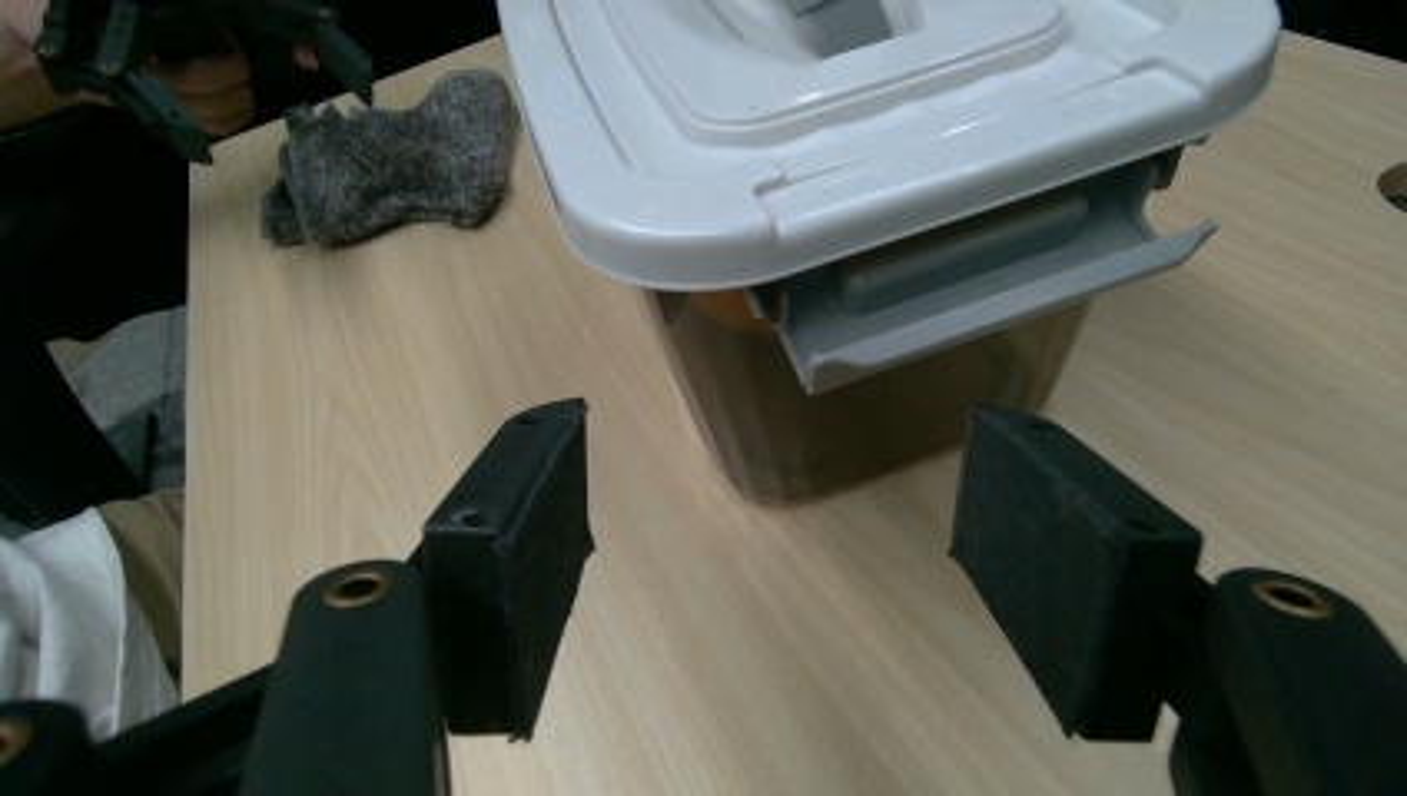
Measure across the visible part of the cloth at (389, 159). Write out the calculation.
True size ≈ 13.2 cm
Edges: (279, 174), (509, 143)
Apparent size = √((509 − 279)² + (174 − 143)²) = 232 px
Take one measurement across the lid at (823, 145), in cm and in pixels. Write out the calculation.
True size ≈ 13.9 cm
Edges: (535, 145), (1173, 145)
Apparent size = 1173 − 535 = 638 px
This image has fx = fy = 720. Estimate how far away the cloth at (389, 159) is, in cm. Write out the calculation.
Distance from the camera = focal length × true size ÷ apparent size = 720 × 13.2 ÷ 232 = 41.0 cm
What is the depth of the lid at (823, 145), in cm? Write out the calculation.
Distance from the camera = focal length × true size ÷ apparent size = 720 × 13.9 ÷ 638 = 15.7 cm
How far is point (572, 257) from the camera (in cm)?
37.2
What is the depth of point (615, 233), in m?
0.143
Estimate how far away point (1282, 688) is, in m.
0.053
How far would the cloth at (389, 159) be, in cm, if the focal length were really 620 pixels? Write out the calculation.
Distance from the camera = focal length × true size ÷ apparent size = 620 × 13.2 ÷ 232 = 35.3 cm
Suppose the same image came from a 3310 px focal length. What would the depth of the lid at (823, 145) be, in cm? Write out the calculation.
Distance from the camera = focal length × true size ÷ apparent size = 3310 × 13.9 ÷ 638 = 72.1 cm
